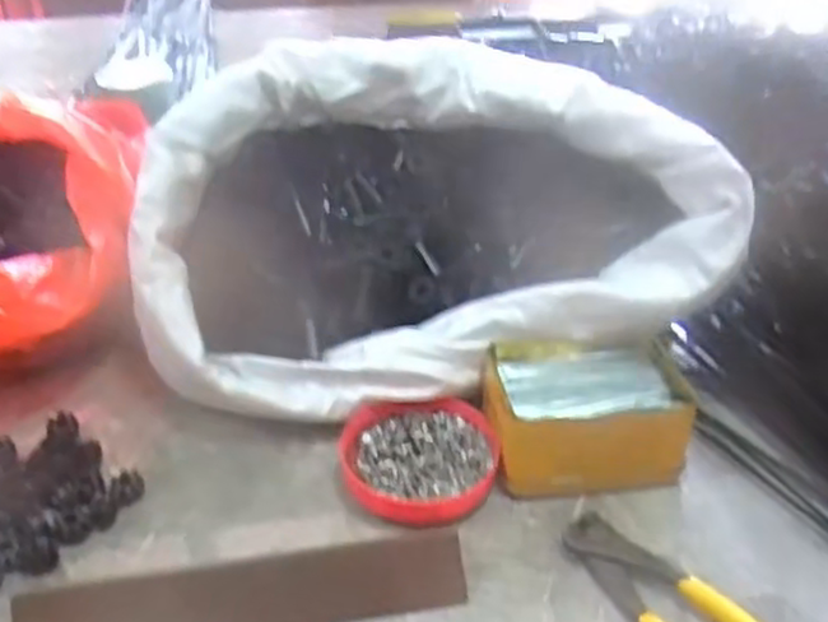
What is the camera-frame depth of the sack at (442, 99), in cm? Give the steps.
Edge pixels: (129, 227), (752, 227)
Real size across the line of sight: about 41.1 cm
Size in pixels = 752 - 129 = 623 px
Focal length: about 880 px
Distance = focal length * real size / size in pixels = 880 * 41.1 / 623 = 58.1 cm
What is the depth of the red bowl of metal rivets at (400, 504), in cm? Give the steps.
Edge pixels: (338, 461), (499, 461)
Real size across the line of sight: about 9.5 cm
Size in pixels = 499 - 338 = 161 px
Distance = focal length * real size / size in pixels = 880 * 9.5 / 161 = 51.9 cm
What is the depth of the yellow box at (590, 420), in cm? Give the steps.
Edge pixels: (482, 410), (696, 410)
Real size across the line of sight: about 12.8 cm
Size in pixels = 696 - 482 = 214 px
Distance = focal length * real size / size in pixels = 880 * 12.8 / 214 = 52.6 cm
